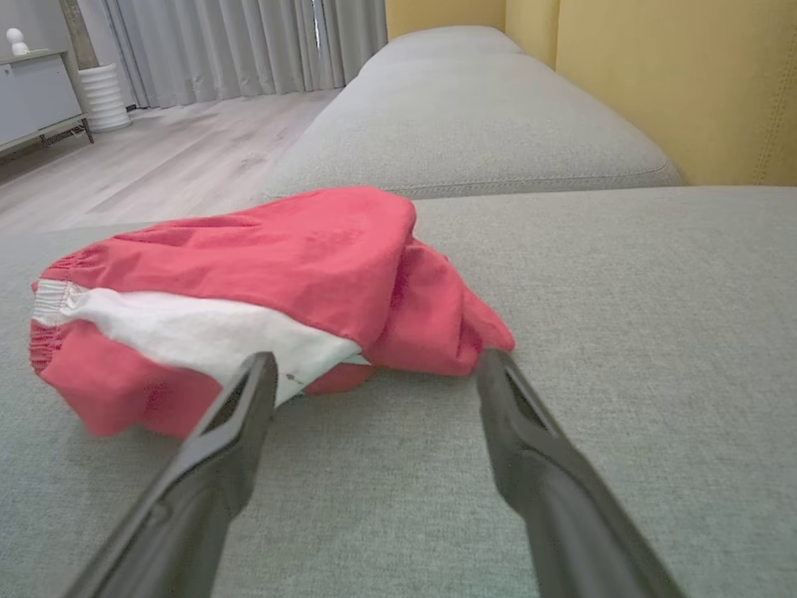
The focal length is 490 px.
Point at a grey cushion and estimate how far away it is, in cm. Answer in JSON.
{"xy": [455, 122], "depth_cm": 70.5}
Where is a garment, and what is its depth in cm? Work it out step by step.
Location: (299, 277)
Edges: (31, 360), (454, 268)
Size in the image = √((454 - 31)² + (360 - 268)²) = 433 px
Real size ≈ 18.8 cm
Distance = focal length · real size / size in the image = 490 · 18.8 / 433 = 21.3 cm
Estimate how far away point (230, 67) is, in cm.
355.0
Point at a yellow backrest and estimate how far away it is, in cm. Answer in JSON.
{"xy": [793, 47], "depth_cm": 46.0}
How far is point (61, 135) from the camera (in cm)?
298.8
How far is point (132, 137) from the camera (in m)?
2.834
